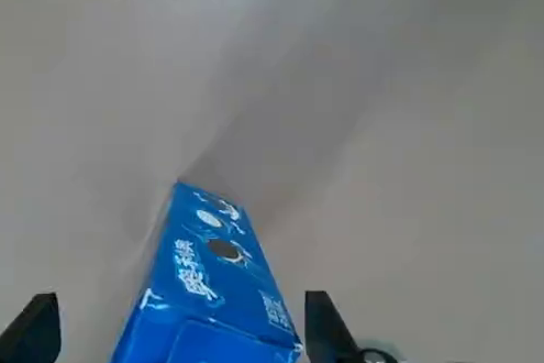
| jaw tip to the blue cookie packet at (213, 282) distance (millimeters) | 13 |
